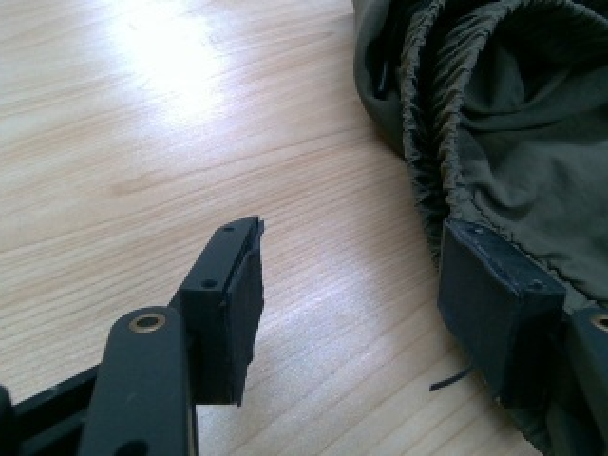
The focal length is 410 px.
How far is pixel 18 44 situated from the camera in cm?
21.3

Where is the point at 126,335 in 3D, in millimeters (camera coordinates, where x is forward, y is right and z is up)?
(66, -28, -17)

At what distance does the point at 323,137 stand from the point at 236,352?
0.13 meters

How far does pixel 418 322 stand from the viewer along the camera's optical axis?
14.3 centimetres

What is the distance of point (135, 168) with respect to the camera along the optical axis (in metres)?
0.17

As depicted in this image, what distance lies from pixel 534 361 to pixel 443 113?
0.273 feet

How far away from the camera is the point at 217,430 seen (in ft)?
0.40

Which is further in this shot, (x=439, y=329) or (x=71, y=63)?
(x=71, y=63)

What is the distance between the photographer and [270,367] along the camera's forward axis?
0.430 feet

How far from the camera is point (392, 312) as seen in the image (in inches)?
5.66

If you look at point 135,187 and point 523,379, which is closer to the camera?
point 523,379

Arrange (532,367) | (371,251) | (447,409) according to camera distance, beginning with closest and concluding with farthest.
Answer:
1. (532,367)
2. (447,409)
3. (371,251)

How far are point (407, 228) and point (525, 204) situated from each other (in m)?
0.04

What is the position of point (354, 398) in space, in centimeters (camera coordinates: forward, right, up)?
(12.7, 1.6, -5.3)

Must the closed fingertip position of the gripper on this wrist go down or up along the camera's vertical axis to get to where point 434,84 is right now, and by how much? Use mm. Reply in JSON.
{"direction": "up", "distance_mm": 57}

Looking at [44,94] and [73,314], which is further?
[44,94]

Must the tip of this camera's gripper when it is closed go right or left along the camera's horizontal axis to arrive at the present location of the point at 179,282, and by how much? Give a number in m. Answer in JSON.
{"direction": "left", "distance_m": 0.056}

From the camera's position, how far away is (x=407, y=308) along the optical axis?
14.5 cm

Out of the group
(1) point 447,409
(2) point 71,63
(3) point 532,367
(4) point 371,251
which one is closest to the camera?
(3) point 532,367

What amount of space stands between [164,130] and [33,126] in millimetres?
56

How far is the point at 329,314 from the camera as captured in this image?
14.2 cm

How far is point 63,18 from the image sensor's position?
228 mm

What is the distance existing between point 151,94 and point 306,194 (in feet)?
0.31

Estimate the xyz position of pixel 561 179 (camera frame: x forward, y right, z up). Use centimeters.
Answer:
(15.8, 10.1, 1.9)

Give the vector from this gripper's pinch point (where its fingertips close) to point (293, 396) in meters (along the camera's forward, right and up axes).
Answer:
(0.013, -0.016, -0.044)

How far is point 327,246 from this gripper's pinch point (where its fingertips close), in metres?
0.04

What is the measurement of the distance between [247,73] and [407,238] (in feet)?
0.39
